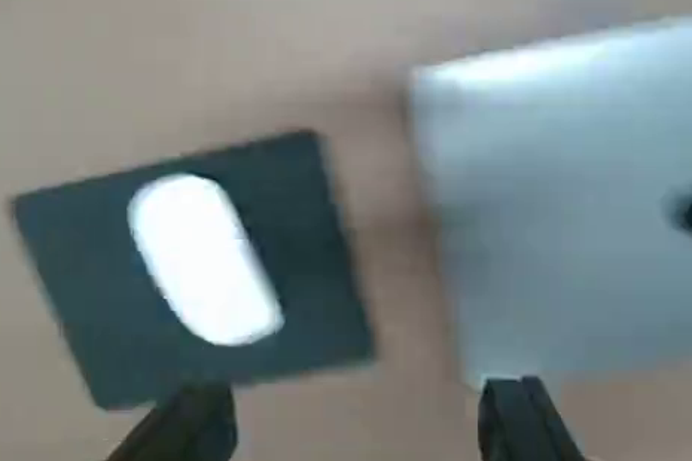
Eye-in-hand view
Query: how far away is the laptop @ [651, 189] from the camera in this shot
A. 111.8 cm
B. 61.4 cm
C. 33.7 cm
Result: C
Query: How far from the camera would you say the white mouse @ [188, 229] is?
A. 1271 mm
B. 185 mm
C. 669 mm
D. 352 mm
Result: D
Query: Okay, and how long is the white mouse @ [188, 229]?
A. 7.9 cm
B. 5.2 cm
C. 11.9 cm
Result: C
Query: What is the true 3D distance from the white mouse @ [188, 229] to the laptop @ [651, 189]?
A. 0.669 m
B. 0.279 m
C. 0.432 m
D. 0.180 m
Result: B
